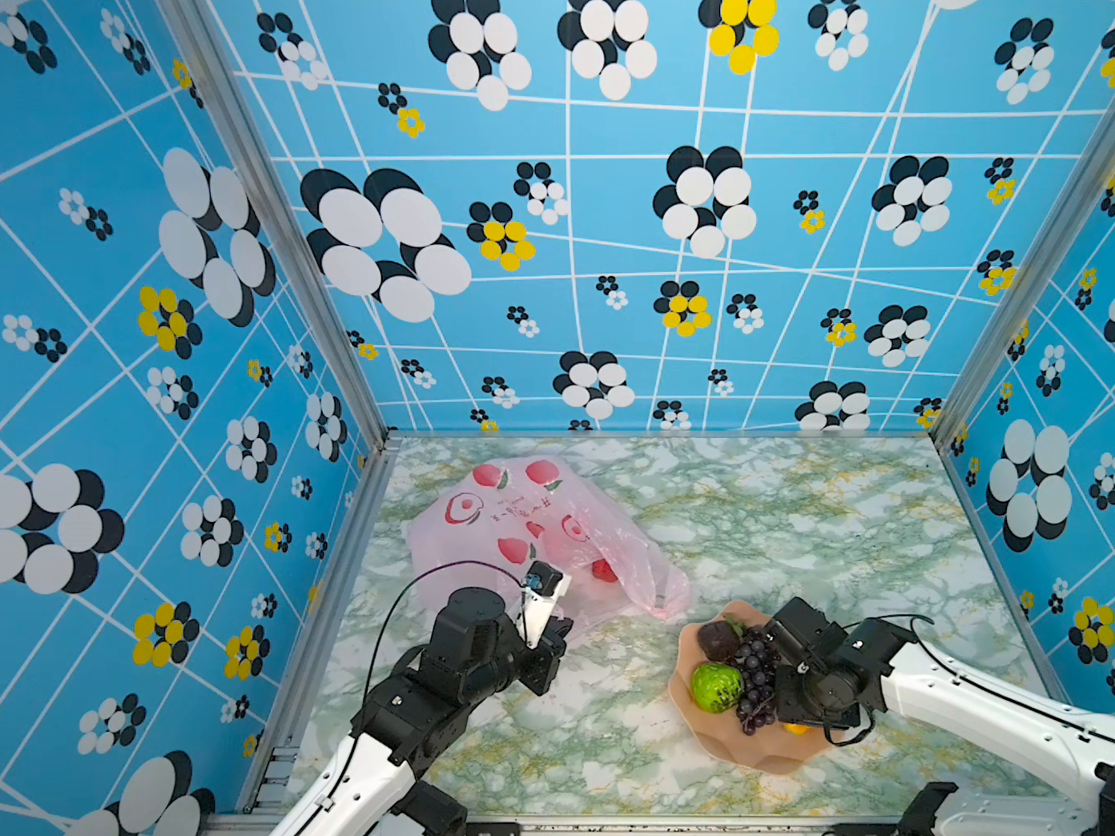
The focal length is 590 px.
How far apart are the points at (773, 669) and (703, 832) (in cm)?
23.7
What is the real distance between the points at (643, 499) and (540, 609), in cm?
49.6
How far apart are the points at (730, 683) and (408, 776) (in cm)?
45.0
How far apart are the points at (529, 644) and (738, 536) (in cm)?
51.8
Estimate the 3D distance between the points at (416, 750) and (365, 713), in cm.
6.1
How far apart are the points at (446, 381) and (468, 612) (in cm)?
71.4
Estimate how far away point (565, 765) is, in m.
0.827
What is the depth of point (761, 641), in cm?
87.1
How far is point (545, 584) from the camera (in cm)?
65.2
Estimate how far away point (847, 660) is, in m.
0.589
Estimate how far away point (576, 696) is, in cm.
88.8
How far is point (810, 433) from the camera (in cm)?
126.8
